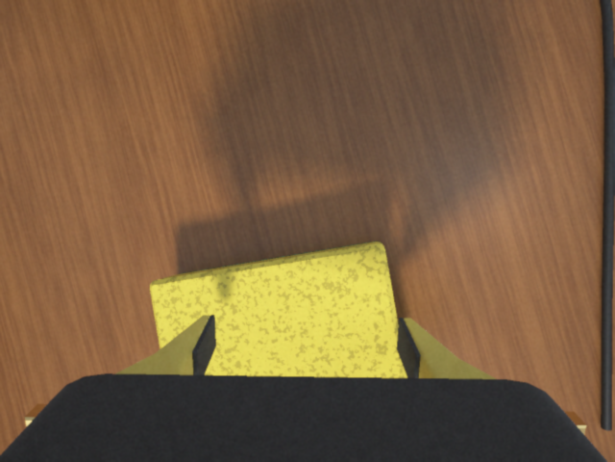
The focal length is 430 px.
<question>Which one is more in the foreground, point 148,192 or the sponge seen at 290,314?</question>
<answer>Of the two, point 148,192 and the sponge seen at 290,314, the one nearest the camera is the sponge seen at 290,314.</answer>
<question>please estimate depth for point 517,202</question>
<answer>Point 517,202 has a depth from the camera of 19 cm.</answer>
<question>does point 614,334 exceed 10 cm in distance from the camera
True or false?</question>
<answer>true</answer>
